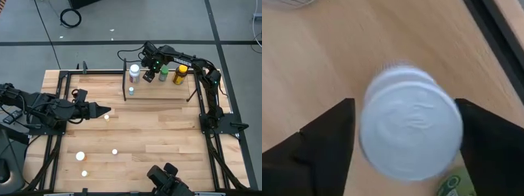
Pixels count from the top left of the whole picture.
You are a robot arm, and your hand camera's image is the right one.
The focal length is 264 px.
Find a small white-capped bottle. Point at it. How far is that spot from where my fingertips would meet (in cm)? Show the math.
Where the fingertips would meet: at (406, 108), depth ≈ 10.9 cm
Small white-capped bottle: at (409, 130), depth ≈ 8.8 cm
Forward = object depth − fingertip depth = 8.8 − 10.9 = -2.1 cm
Right of the fingertips ≈ -0.1 cm
Down from the fingertips ≈ 0.4 cm
Straight-line distance = √(forward² + right² + down²) = √((-2.1)² + (-0.1)² + 0.4²) = 2.1 cm
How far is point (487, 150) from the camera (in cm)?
7.9
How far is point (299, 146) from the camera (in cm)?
6.5
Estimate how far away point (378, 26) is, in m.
0.148
